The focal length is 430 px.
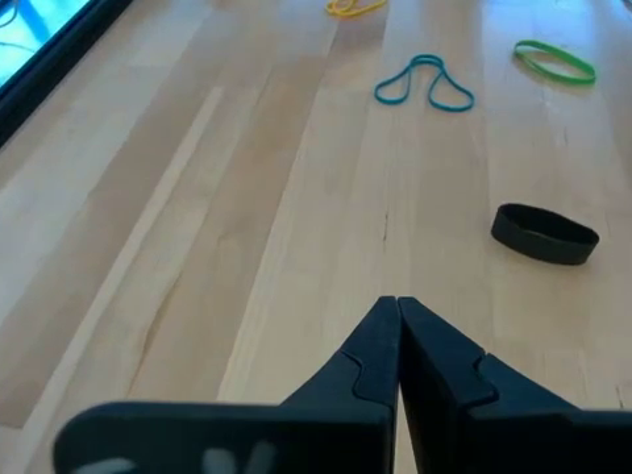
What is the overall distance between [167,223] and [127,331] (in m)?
0.077

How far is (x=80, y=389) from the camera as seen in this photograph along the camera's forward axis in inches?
9.09

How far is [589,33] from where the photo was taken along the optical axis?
1.261ft

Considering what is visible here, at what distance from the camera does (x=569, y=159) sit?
0.964 feet

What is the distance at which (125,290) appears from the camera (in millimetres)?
265

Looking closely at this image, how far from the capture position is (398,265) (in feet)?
0.842

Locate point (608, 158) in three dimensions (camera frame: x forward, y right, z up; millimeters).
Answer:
(291, 210, 56)

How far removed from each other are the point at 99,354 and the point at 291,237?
0.127 metres

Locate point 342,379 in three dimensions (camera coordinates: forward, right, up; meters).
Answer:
(0.063, 0.004, -0.021)

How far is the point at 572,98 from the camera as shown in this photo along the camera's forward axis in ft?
1.092

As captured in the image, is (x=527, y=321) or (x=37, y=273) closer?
(x=527, y=321)

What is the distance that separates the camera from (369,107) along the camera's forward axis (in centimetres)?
34.6

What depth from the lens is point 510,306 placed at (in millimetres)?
234

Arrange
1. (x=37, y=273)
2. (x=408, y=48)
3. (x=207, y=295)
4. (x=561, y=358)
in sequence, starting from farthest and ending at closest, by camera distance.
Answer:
(x=408, y=48) → (x=37, y=273) → (x=207, y=295) → (x=561, y=358)

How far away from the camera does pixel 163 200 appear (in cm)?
30.5

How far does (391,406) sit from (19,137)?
407 mm

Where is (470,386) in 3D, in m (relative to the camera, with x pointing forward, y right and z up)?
(0.060, 0.023, -0.022)

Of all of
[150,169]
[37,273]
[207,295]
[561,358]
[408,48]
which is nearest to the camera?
[561,358]

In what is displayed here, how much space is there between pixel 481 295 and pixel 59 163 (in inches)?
12.59

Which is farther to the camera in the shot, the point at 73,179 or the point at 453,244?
the point at 73,179

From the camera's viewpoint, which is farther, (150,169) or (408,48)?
(408,48)
